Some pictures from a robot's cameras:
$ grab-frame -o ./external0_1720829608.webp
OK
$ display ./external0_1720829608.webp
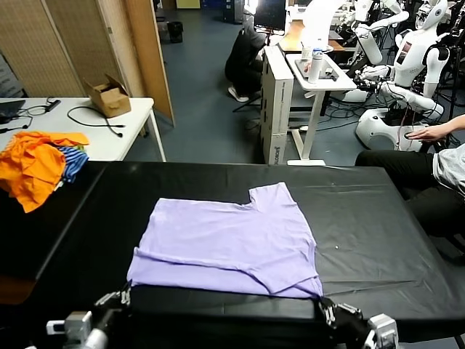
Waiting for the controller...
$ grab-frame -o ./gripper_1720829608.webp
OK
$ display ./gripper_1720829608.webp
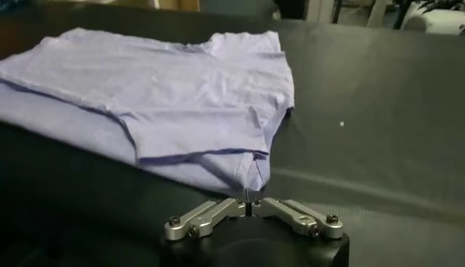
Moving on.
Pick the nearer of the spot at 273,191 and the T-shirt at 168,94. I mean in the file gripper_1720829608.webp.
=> The spot at 273,191, by the look of it.
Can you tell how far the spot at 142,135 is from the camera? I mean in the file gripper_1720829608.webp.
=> Approximately 28.6 centimetres.
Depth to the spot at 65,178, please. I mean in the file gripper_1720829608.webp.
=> Around 27.0 centimetres.
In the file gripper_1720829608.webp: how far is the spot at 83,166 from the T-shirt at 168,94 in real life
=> Somewhere around 14.4 centimetres.
